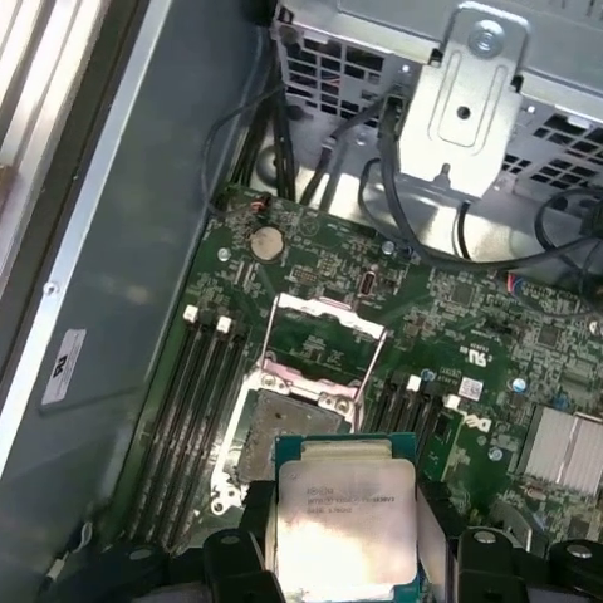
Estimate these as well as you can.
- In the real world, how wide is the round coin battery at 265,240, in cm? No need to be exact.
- about 2cm
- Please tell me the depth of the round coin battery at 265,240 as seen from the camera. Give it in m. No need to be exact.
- about 0.30m
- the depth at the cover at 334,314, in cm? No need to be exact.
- about 30cm
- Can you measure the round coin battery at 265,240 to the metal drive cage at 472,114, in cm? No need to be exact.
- about 14cm
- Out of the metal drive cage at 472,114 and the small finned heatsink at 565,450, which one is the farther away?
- the small finned heatsink
